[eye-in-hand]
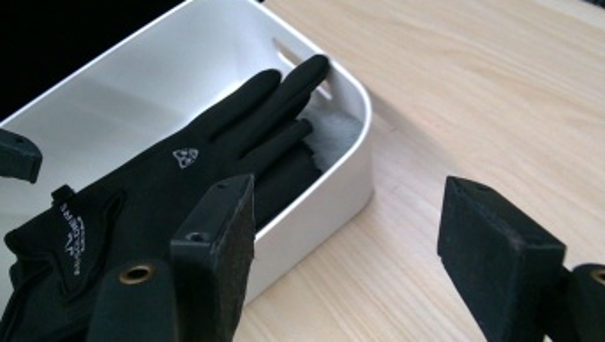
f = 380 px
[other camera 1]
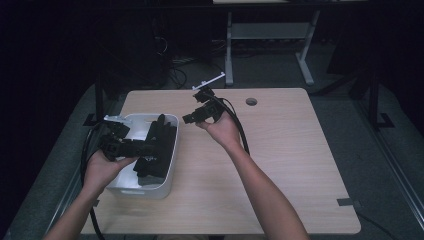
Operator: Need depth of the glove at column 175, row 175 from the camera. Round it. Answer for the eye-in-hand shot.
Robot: 22 cm.
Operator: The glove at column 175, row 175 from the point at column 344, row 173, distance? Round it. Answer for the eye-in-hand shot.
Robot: 10 cm.
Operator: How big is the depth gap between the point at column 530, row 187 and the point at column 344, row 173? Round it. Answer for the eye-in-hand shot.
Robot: 5 cm.
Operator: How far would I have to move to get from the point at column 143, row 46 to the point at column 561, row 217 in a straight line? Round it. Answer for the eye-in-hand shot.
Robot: 33 cm.
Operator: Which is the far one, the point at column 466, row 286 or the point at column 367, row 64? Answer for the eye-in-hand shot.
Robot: The point at column 367, row 64.
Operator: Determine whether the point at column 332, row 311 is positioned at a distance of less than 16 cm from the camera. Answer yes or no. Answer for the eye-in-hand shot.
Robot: No.
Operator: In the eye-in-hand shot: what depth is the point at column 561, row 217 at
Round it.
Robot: 25 cm.
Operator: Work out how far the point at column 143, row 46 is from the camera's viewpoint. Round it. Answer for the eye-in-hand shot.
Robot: 30 cm.
